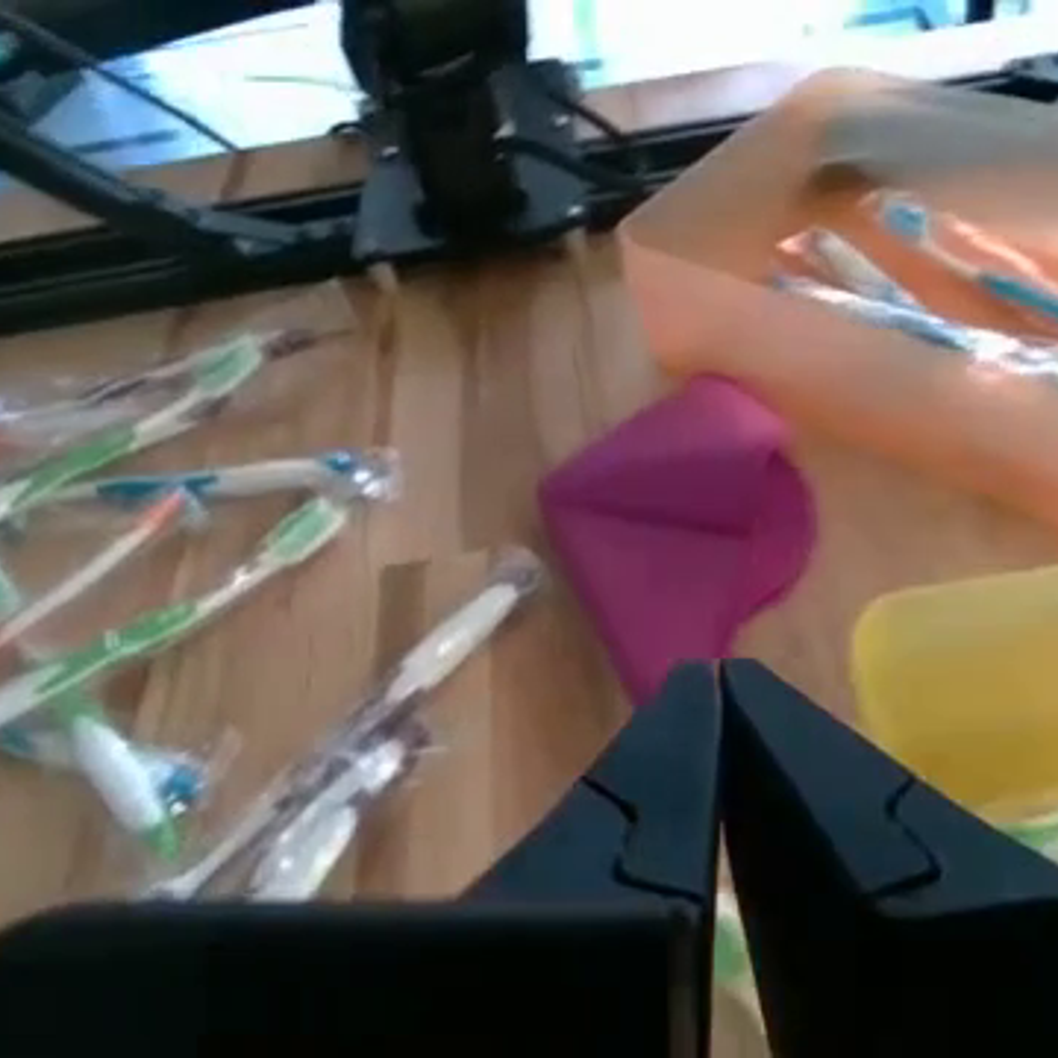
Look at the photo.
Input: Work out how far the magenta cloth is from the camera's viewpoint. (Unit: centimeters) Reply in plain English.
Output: The depth is 36.1 cm.
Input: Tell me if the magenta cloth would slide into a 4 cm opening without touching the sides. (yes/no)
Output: No.
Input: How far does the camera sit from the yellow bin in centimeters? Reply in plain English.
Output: About 29.0 cm.
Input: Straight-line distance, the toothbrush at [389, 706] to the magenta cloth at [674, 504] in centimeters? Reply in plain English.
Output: Best guess: 12.7 cm.
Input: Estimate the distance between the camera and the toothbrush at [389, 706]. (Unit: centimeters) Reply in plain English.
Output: Estimated at 32.8 cm.
